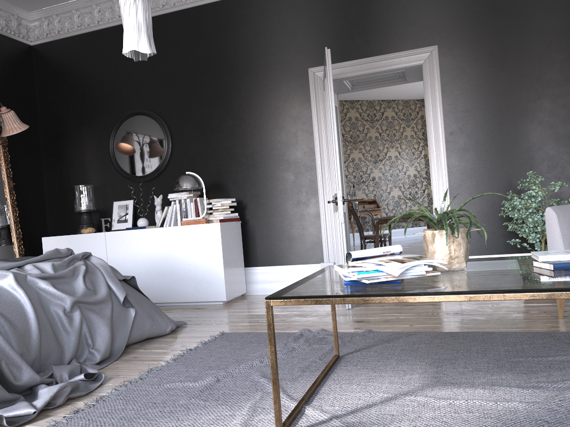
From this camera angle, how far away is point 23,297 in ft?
9.85

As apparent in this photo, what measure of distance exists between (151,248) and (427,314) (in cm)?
309

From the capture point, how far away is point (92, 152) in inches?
257

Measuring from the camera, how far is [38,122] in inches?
267

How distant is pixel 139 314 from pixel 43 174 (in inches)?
156

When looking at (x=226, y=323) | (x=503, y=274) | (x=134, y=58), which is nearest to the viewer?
(x=503, y=274)

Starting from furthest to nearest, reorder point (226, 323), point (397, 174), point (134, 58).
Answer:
1. point (397, 174)
2. point (226, 323)
3. point (134, 58)

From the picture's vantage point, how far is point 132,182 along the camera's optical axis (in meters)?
6.34

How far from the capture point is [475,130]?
503 centimetres

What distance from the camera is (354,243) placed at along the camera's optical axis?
43.3 feet

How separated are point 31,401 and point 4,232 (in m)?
4.01

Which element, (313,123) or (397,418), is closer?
(397,418)

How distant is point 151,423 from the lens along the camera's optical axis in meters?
2.19

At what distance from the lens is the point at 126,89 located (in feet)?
20.7

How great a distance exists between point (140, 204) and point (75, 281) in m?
2.94

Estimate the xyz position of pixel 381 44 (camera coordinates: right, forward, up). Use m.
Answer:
(1.03, 5.30, 1.93)

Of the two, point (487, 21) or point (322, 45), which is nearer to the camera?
point (487, 21)

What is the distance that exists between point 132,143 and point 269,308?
4919 millimetres

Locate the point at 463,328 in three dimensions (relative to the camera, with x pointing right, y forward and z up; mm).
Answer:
(1244, 3443, -737)

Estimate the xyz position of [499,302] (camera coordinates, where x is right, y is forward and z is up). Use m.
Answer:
(1.84, 4.22, -0.68)

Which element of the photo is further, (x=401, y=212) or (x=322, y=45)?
(x=401, y=212)

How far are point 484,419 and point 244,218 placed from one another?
420 cm

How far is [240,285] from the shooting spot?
563cm
